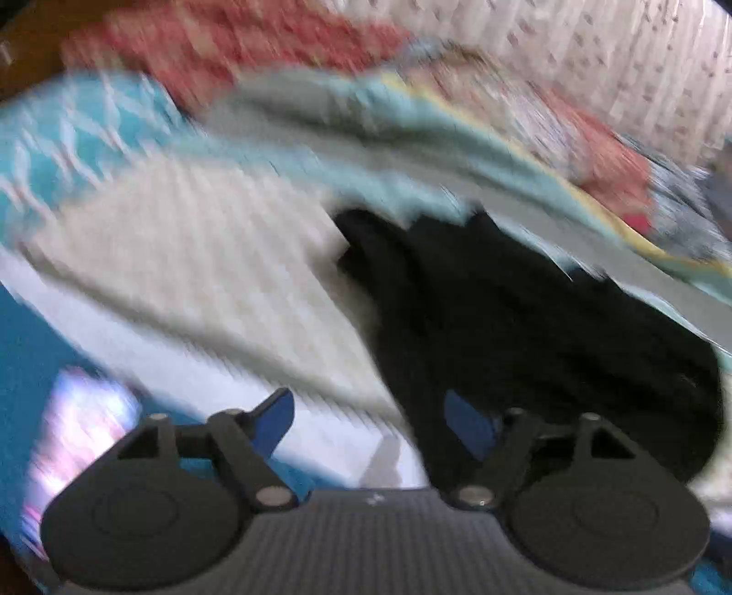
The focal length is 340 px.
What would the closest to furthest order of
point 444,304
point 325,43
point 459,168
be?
point 444,304 → point 459,168 → point 325,43

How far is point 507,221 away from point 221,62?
607 millimetres

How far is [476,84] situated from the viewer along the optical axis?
58.2cm

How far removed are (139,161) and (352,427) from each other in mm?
461

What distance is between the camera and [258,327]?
0.23 m

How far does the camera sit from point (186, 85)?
1.473 ft

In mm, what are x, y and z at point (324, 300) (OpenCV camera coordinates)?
(-39, -10, 259)

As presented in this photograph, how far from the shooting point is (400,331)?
0.25 m

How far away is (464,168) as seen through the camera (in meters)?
0.52

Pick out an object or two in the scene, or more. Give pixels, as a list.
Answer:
- black pants (526, 330)
- phone (78, 449)

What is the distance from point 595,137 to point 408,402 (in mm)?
674

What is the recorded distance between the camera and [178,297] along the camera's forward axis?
23.2 centimetres

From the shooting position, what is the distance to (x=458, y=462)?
0.19 m

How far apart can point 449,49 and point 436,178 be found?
0.48m

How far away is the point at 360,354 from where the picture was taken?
233 mm

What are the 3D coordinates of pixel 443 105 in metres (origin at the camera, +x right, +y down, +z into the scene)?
(0.119, -0.357, 0.499)

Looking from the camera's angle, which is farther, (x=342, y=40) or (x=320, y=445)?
(x=342, y=40)

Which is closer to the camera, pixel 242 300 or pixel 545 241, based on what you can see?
pixel 242 300
